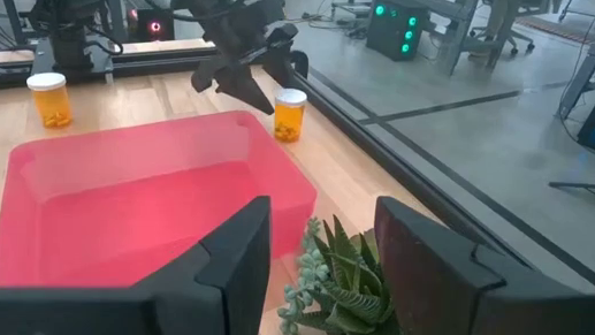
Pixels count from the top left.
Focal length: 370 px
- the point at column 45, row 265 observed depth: 32.4 centimeters
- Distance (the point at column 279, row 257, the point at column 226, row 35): 29.5 centimeters
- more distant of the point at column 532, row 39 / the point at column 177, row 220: the point at column 532, row 39
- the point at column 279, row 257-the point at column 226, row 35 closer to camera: the point at column 279, row 257
